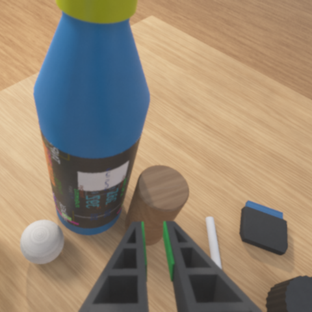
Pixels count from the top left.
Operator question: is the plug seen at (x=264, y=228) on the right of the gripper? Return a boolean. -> true
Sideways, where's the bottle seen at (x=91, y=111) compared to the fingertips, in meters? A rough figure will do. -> 0.03 m left
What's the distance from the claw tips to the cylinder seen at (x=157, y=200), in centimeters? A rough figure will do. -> 4 cm
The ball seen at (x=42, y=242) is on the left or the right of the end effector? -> left
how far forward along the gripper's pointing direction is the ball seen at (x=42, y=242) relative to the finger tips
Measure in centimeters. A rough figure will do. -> 4 cm
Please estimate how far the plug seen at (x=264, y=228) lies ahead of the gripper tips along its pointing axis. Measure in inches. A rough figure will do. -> 3 in
